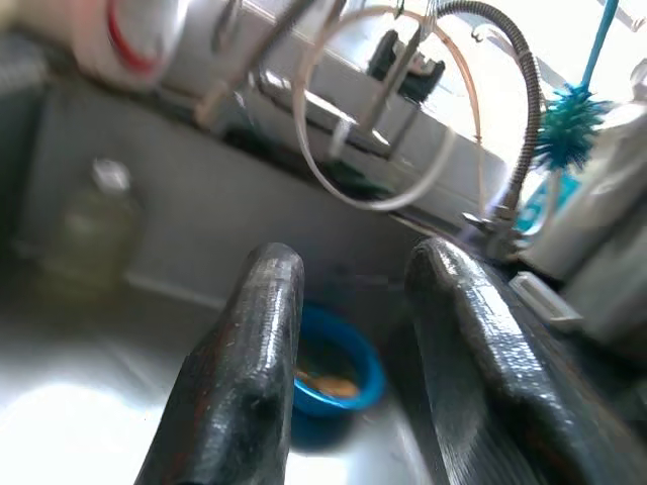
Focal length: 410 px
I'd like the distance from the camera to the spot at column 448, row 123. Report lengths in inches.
21.2

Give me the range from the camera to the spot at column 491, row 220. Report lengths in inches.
15.2

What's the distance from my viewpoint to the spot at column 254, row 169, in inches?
18.1

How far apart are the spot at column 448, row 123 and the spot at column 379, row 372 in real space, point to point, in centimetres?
34.1

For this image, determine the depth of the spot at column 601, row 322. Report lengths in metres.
0.449

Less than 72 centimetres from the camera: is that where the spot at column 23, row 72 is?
yes

